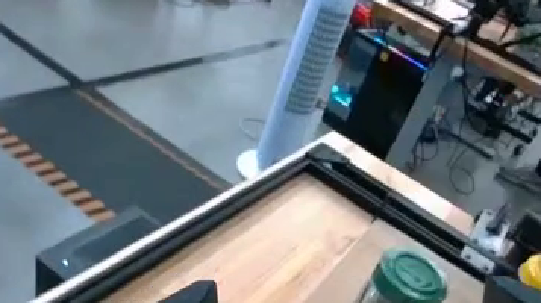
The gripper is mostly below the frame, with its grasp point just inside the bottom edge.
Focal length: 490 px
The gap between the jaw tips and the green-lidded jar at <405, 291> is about 178 millimeters.
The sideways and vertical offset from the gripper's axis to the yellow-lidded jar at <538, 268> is 156 millimeters to the right and 99 millimeters down.
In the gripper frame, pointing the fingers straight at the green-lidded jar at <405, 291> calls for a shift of 48 millimeters to the right and 81 millimeters down.
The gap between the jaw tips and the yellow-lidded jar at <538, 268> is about 284 millimeters.
